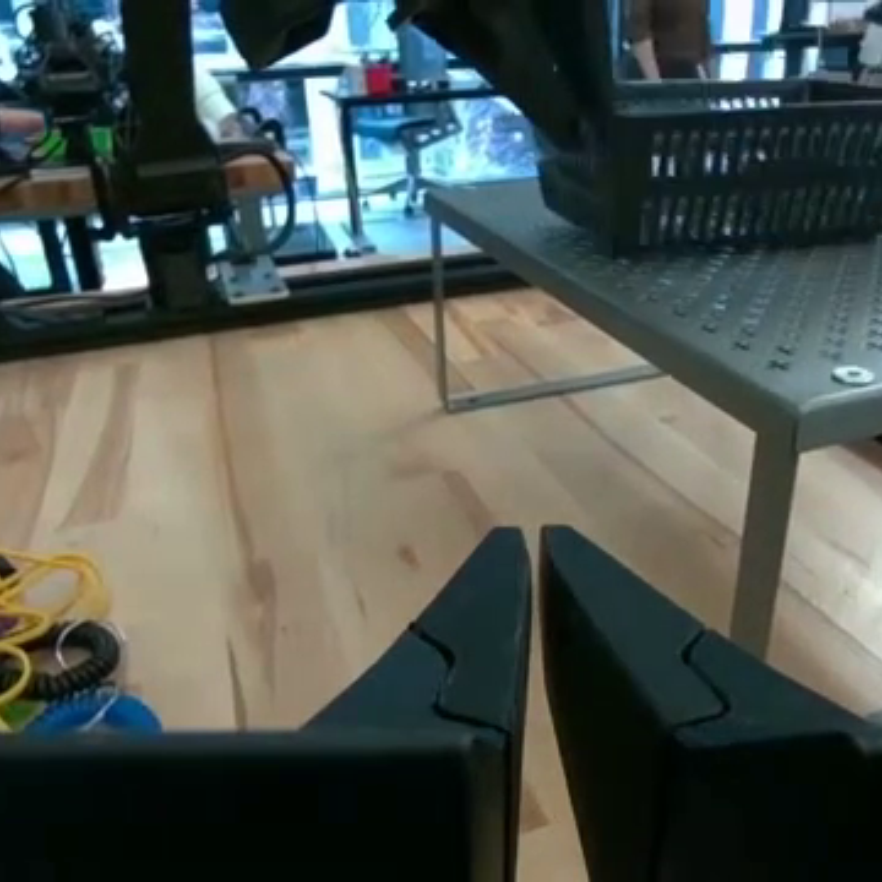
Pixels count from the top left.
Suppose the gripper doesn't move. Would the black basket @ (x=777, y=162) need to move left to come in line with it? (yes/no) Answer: Yes
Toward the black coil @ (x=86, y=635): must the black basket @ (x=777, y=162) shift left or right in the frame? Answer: left
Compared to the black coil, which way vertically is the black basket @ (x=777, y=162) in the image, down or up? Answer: up
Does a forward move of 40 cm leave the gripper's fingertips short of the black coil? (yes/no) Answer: No
